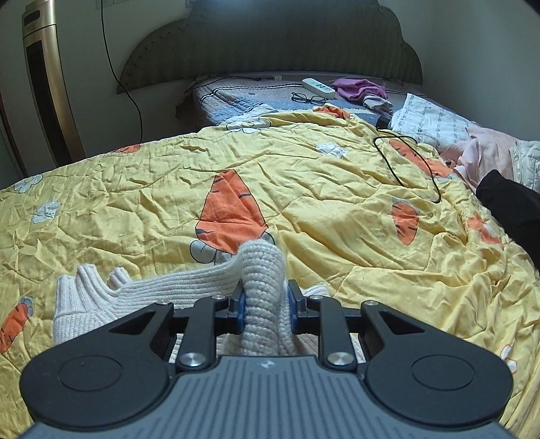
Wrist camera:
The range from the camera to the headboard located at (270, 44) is 110.3 centimeters.
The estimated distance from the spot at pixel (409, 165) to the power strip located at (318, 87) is 63.3 centimeters.
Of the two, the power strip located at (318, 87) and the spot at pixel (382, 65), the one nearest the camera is the power strip located at (318, 87).
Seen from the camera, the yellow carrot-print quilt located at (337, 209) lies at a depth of 33.6 centimeters.
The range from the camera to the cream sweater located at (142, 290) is 19.4 centimeters.
